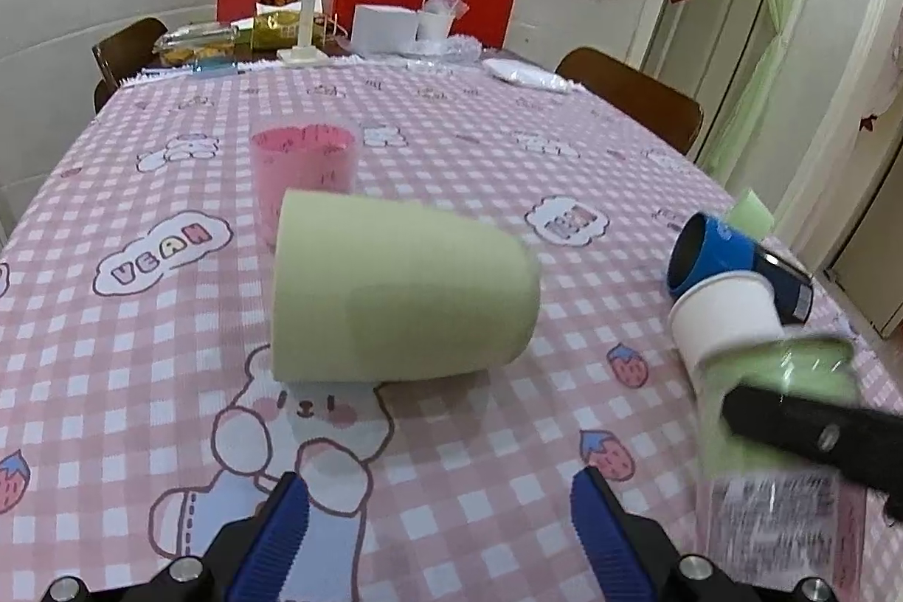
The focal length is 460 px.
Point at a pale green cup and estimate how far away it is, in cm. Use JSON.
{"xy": [382, 290], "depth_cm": 15.4}
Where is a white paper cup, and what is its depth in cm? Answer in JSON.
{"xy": [730, 310], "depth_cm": 20.4}
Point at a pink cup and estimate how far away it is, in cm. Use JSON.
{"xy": [316, 156], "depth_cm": 21.1}
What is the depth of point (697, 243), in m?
0.29
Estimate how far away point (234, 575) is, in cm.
7.2
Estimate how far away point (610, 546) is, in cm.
8.8
